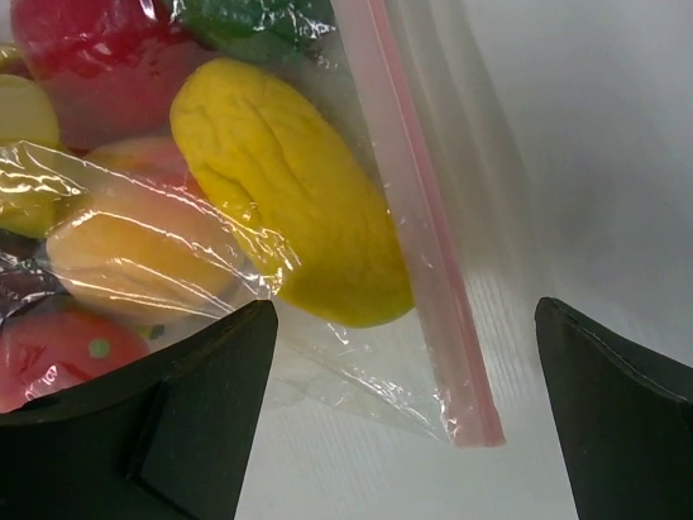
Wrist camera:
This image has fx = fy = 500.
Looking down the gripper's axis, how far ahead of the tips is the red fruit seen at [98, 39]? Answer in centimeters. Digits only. 8.3
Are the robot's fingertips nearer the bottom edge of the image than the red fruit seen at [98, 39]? yes
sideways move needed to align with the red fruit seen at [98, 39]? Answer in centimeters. 10.7 left
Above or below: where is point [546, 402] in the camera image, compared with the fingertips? below
